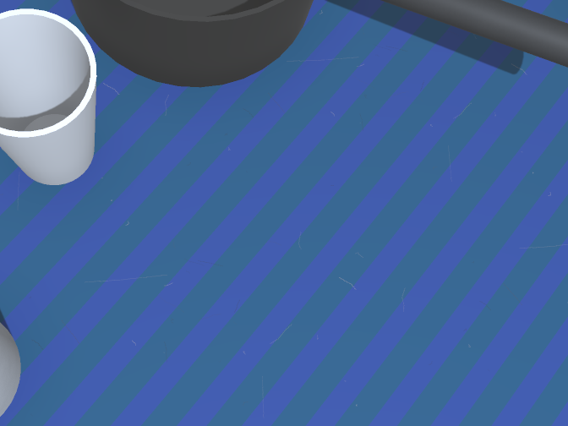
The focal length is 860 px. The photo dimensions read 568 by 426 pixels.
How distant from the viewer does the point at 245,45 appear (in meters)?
0.507

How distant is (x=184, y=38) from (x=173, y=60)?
33 millimetres

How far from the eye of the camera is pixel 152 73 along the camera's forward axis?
21.35 inches

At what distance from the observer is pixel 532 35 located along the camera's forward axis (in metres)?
0.465

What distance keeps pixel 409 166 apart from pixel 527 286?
4.20 inches

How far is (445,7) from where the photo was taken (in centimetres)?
47.4

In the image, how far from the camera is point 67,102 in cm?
51.7

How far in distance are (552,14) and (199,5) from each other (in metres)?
0.246

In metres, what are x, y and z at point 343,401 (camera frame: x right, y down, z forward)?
(0.036, 0.113, 0.515)

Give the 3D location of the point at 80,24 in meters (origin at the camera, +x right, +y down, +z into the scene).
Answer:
(-0.132, -0.123, 0.556)

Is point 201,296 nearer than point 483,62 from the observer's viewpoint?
Yes

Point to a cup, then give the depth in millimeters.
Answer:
(32, 91), 502 millimeters

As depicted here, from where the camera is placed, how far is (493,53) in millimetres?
590

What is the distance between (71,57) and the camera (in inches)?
18.09

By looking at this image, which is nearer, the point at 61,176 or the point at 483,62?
the point at 61,176

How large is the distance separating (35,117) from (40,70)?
0.053 metres

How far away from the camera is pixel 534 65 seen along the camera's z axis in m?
0.592
